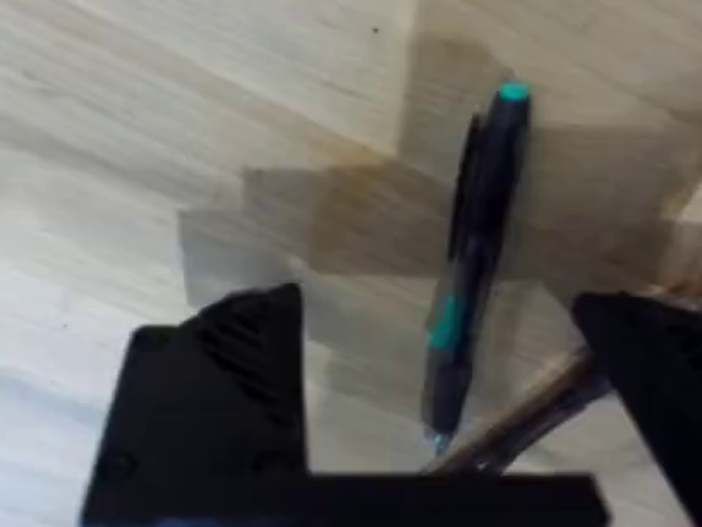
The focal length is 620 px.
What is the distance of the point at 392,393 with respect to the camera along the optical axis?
238 millimetres

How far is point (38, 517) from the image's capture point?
0.907 ft

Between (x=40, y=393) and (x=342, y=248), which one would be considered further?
(x=40, y=393)

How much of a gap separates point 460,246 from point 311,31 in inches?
3.06

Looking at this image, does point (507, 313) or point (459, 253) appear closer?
point (459, 253)

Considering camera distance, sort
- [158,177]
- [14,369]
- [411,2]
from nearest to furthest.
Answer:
[411,2], [158,177], [14,369]

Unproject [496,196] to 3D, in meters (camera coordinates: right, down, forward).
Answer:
(0.041, -0.019, 0.182)

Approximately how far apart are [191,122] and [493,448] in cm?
16.9

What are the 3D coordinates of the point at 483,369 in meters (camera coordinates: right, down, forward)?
(0.047, 0.038, 0.231)

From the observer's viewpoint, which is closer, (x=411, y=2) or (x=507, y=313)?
(x=411, y=2)

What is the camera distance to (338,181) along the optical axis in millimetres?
187

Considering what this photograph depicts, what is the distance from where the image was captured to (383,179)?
0.615 feet

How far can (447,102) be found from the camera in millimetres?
175

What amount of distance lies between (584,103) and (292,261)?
9.7 centimetres

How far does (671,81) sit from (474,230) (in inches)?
2.55

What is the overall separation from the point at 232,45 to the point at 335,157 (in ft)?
0.140

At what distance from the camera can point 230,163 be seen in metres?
0.183

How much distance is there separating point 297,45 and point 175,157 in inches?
1.93

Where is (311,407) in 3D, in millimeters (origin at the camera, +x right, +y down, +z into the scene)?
(-15, 55, 241)

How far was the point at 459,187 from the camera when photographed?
0.188 m

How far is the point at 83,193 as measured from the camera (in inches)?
7.36

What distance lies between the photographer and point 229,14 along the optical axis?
16.0 centimetres

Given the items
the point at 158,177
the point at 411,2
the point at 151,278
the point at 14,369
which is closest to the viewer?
the point at 411,2
